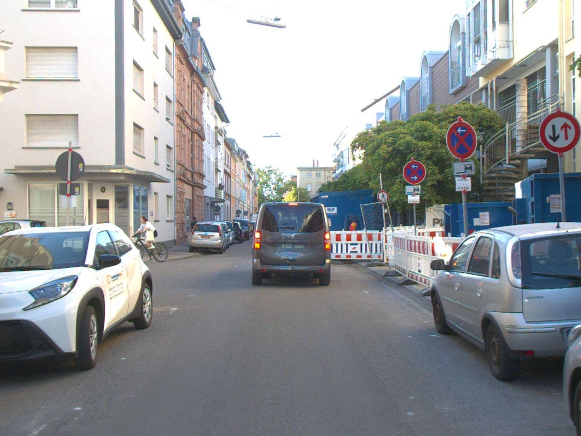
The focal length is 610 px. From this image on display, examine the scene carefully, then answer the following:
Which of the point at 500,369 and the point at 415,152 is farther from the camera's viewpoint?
the point at 415,152

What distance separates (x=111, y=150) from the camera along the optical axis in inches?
1018

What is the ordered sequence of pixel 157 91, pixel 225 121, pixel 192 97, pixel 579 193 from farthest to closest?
pixel 225 121 → pixel 192 97 → pixel 157 91 → pixel 579 193

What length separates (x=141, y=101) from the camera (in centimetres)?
2915

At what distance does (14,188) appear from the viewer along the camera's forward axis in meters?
25.7

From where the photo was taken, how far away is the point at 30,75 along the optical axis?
25.9 m

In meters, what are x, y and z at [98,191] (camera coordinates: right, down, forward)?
(-8.39, -1.10, 26.82)

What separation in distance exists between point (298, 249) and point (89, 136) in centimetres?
1521

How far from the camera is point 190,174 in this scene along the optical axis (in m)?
44.5

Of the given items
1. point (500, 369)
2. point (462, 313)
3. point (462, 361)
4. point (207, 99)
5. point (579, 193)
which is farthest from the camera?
point (207, 99)

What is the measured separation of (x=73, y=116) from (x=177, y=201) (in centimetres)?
1299

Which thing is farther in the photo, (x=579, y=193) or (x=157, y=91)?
(x=157, y=91)

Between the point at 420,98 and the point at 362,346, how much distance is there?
37878mm

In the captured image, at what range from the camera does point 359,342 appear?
779 centimetres

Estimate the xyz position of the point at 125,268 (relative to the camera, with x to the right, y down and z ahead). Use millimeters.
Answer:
(-2154, 628, 8030)

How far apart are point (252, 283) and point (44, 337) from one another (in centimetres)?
902

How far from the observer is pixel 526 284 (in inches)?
224

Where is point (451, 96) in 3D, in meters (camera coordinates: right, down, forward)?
(9.43, -6.77, 35.67)

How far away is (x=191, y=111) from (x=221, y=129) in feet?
83.9

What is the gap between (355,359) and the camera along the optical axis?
6.81m

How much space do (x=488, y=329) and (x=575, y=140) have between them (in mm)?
3860

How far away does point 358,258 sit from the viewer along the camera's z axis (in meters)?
22.1

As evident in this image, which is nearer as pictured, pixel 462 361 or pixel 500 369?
pixel 500 369
